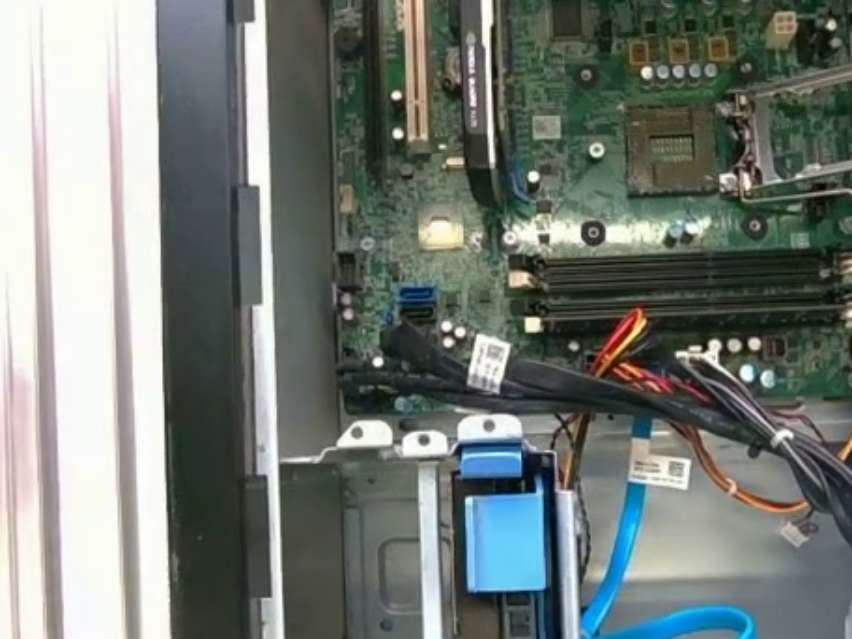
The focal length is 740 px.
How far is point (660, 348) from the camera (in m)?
0.308
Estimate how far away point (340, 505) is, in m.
0.356
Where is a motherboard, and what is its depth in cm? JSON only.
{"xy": [552, 141], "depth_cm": 34.9}
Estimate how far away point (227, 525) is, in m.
0.187
